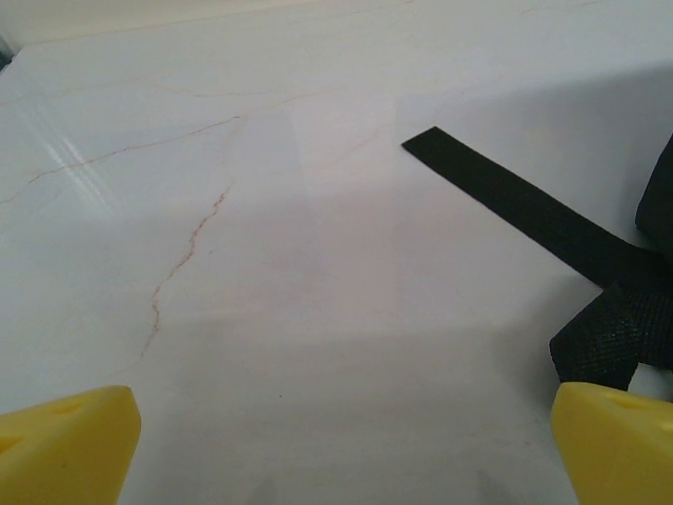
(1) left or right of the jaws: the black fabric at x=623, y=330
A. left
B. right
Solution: B.
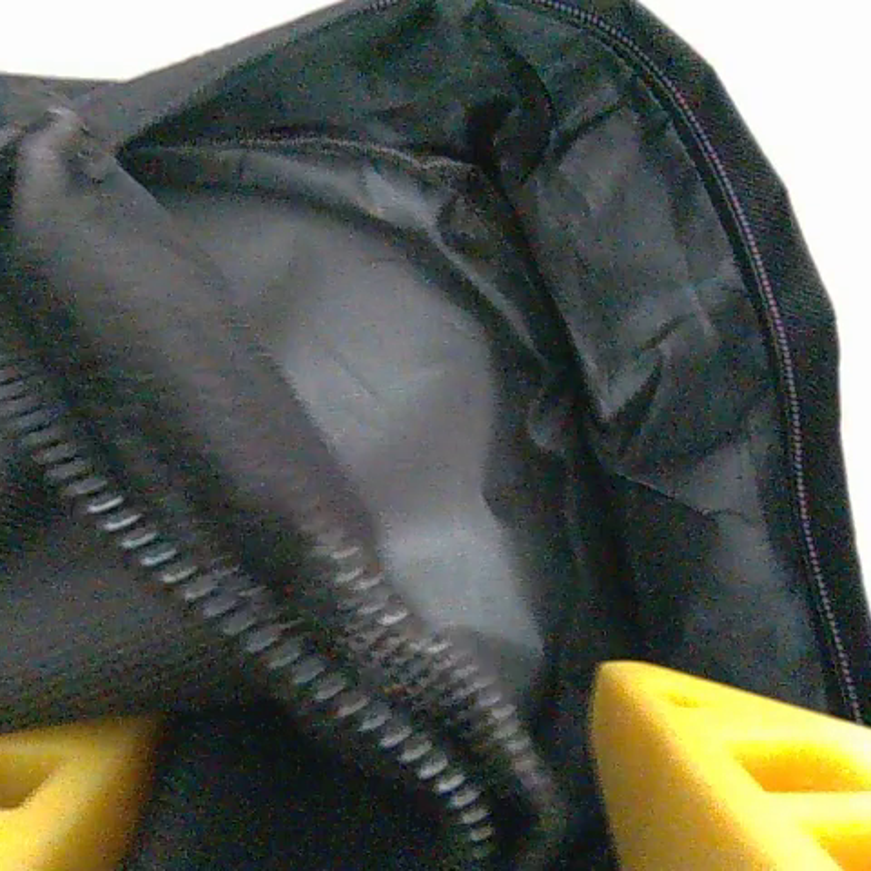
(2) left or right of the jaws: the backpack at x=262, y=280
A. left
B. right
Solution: A.
